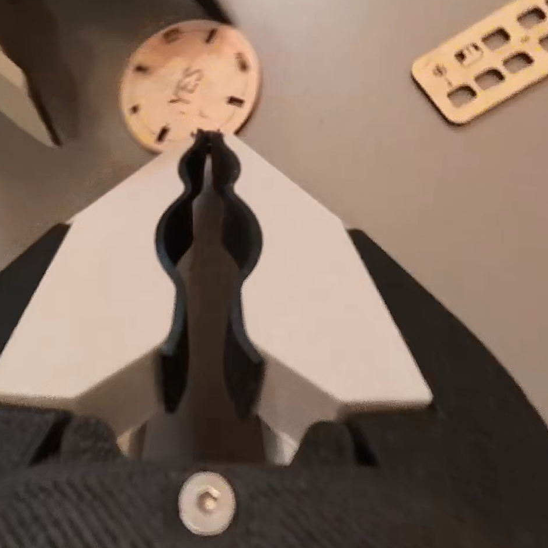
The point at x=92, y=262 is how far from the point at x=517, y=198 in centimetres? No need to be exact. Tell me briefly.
The point at x=517, y=198 and the point at x=92, y=262 are 12 cm apart.

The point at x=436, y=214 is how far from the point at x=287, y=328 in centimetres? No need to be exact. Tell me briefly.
The point at x=287, y=328 and the point at x=436, y=214 are 9 cm apart.

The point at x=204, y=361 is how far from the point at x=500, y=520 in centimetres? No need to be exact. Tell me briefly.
The point at x=500, y=520 and the point at x=204, y=361 are 11 cm apart.

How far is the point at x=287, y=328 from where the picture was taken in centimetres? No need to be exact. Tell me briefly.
The camera sees the point at x=287, y=328 at a depth of 8 cm.

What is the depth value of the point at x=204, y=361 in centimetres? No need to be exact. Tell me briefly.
The point at x=204, y=361 has a depth from the camera of 16 cm.

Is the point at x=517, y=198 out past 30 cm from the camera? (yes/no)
No.

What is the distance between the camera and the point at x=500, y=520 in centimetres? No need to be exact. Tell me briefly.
Seen from the camera, the point at x=500, y=520 lies at a depth of 6 cm.

